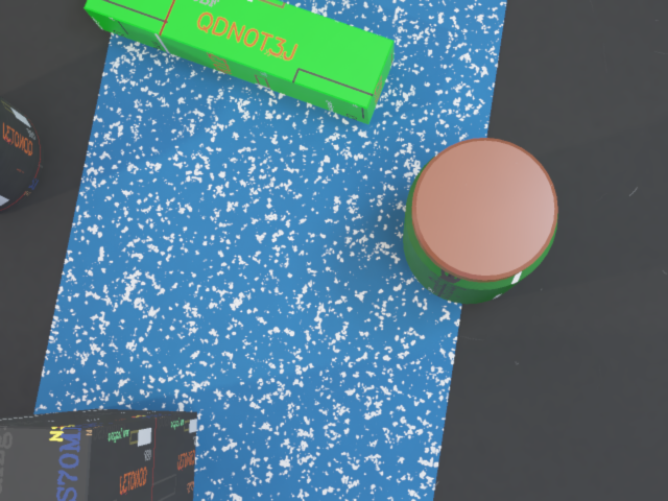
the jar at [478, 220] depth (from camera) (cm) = 46.1
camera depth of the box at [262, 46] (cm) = 56.2
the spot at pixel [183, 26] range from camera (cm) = 56.6
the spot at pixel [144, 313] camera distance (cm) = 57.9
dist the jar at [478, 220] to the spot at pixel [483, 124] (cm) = 14.0
